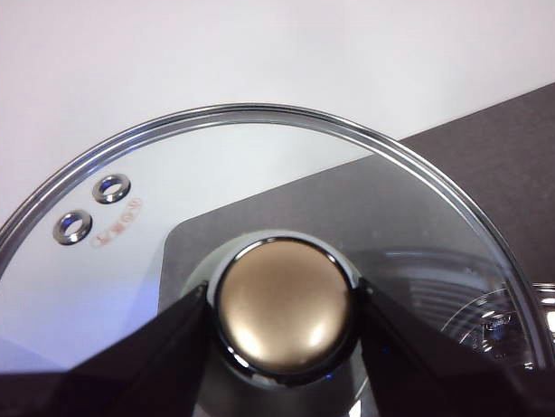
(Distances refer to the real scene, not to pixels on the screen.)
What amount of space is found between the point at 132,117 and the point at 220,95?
16.9 centimetres

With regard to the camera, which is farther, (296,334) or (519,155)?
(519,155)

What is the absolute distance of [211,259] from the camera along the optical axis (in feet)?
0.459

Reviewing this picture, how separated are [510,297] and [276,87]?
61.7 cm

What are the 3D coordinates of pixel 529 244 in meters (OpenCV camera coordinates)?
(0.367, 0.053, 0.596)

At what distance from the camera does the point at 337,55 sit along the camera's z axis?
69.8cm

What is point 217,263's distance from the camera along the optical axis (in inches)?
5.17

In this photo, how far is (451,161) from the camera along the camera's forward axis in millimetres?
742

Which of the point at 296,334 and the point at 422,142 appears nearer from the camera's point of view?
the point at 296,334

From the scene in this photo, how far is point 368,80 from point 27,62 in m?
0.603

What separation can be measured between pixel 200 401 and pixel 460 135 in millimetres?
770

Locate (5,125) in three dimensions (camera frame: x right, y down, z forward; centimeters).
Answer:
(-49.3, -15.1, 75.7)

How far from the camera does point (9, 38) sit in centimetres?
73.0

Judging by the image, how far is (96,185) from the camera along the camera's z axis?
0.681 feet

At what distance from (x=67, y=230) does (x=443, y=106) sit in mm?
738

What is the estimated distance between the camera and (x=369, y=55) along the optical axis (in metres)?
0.698

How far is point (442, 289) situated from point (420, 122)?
619 mm

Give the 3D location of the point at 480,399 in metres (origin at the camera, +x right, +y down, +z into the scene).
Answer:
(0.031, 0.029, 0.063)

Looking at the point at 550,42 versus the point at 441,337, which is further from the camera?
the point at 550,42

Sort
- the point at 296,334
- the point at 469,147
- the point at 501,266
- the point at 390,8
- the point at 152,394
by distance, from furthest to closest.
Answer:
the point at 469,147 → the point at 390,8 → the point at 501,266 → the point at 296,334 → the point at 152,394

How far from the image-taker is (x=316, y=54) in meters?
0.698

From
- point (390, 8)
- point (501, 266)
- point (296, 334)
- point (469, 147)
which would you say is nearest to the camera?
point (296, 334)

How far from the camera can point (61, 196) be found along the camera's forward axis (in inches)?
7.92
